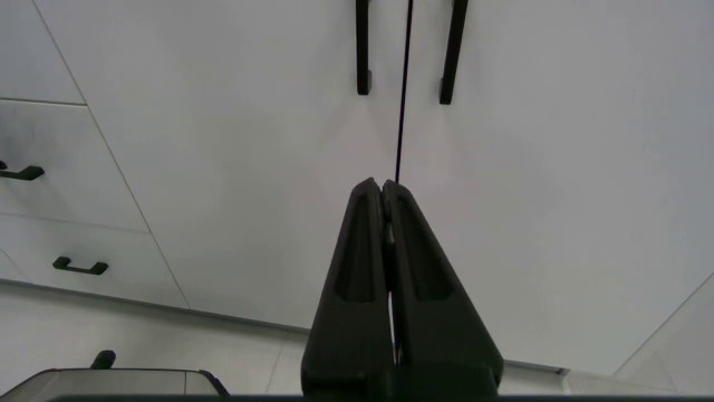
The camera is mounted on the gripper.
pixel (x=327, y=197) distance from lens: 47.2 centimetres
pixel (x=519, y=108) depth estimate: 35.4 centimetres
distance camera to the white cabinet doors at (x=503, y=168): 39.9 centimetres
